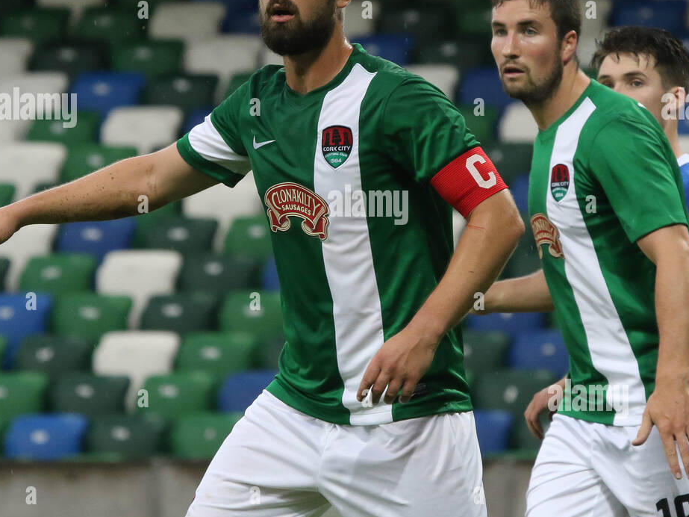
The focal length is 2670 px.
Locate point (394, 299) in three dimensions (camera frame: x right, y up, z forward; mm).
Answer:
(121, -100, 6461)

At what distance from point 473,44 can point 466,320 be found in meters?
4.47

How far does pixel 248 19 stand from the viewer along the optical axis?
21.8m

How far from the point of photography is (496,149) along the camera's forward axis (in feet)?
55.6

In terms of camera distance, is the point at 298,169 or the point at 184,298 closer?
the point at 298,169

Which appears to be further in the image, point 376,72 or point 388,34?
point 388,34

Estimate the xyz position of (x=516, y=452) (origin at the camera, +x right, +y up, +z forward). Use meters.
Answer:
(0.86, -0.96, 13.24)

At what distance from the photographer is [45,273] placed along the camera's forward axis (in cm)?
1696

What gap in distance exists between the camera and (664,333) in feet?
19.4

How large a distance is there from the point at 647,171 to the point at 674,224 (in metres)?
0.19

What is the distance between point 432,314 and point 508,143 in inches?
436

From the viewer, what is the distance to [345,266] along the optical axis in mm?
6504

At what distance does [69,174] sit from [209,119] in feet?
37.0

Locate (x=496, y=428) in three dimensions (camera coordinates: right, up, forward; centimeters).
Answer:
(75, -84, 1328)

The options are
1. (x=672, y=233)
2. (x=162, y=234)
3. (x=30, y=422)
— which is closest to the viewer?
(x=672, y=233)

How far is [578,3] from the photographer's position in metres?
7.13

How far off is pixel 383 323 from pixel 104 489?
6.01 m

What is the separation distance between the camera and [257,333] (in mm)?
15555

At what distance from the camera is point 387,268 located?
21.2ft

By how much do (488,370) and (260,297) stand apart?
1.89 meters

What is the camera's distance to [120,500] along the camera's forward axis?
12.3 m

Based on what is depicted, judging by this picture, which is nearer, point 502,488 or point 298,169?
point 298,169

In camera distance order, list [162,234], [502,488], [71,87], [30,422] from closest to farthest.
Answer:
[502,488] → [30,422] → [162,234] → [71,87]
